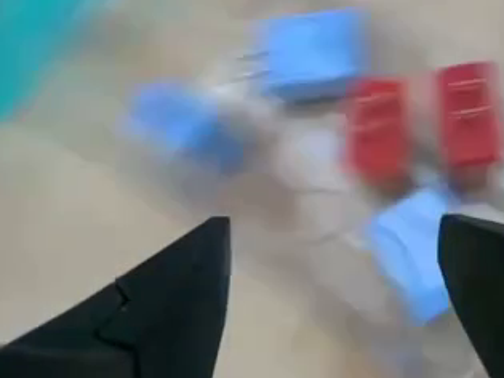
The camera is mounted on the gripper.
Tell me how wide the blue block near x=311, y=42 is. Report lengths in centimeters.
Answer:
About 5.7 centimeters.
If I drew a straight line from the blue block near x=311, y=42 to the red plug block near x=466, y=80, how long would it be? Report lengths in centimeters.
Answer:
9.6 centimeters
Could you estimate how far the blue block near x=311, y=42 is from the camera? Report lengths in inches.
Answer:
It's about 11.6 inches away.
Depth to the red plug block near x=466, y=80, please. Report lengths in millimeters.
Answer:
Depth: 235 millimeters.
